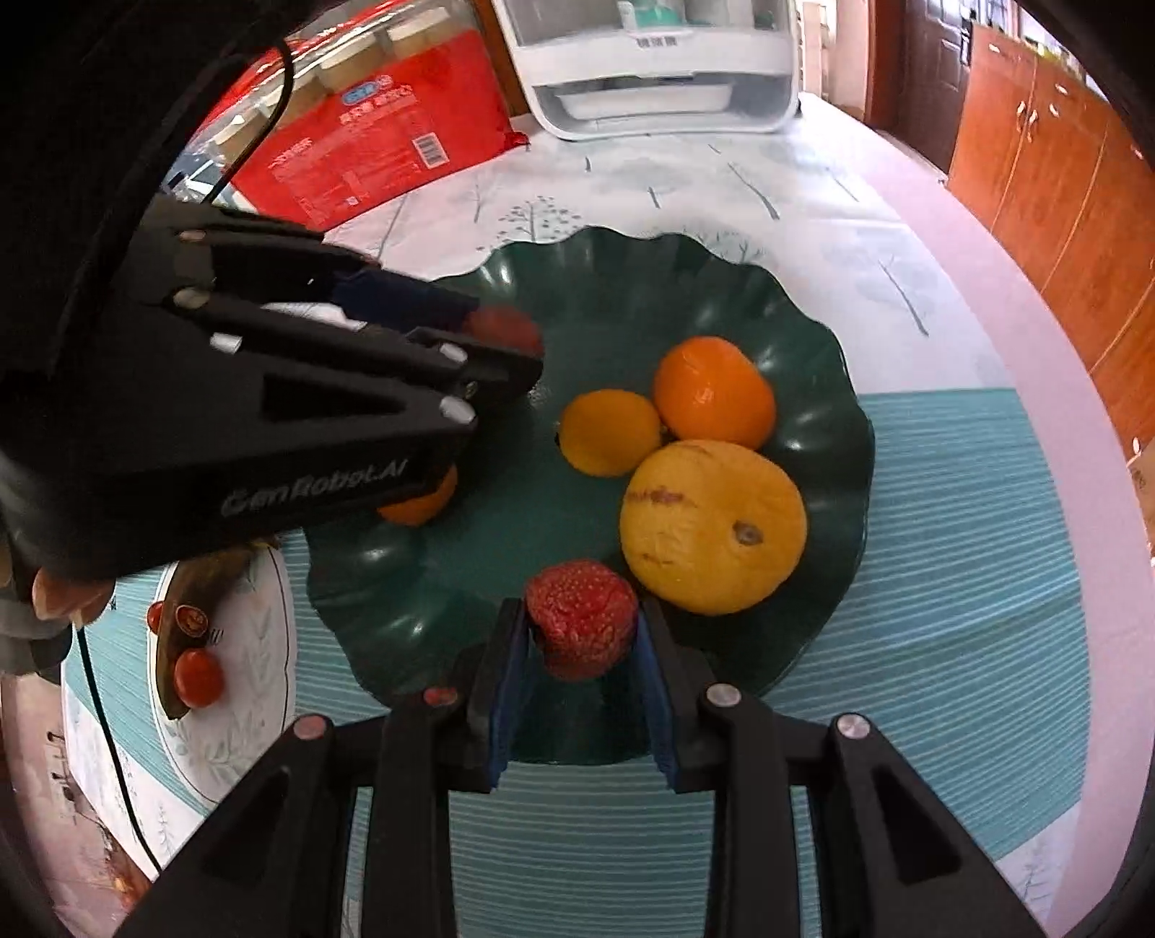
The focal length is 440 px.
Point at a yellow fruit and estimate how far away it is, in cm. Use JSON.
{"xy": [712, 525], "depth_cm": 10.8}
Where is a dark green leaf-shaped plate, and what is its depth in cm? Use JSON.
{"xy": [403, 597], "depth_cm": 16.3}
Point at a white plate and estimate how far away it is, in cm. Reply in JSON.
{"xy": [262, 607], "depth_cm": 19.1}
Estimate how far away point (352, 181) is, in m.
0.317
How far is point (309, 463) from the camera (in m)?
0.054
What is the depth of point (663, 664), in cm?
8.9
